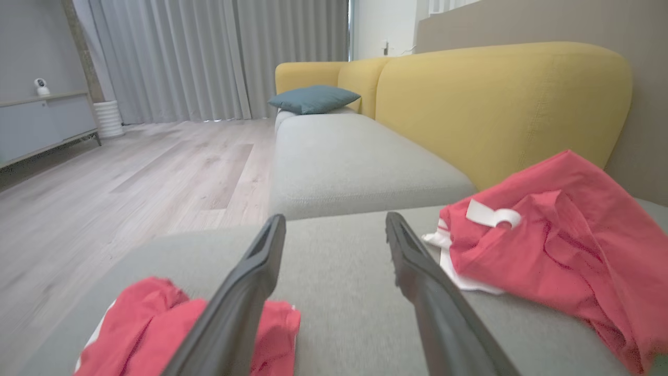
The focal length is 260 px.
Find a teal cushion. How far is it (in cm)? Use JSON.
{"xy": [312, 98], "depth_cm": 162.4}
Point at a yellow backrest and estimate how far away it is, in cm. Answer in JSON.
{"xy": [496, 104], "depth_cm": 65.5}
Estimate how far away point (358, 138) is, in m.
0.989
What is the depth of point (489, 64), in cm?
69.1
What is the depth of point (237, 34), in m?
3.063
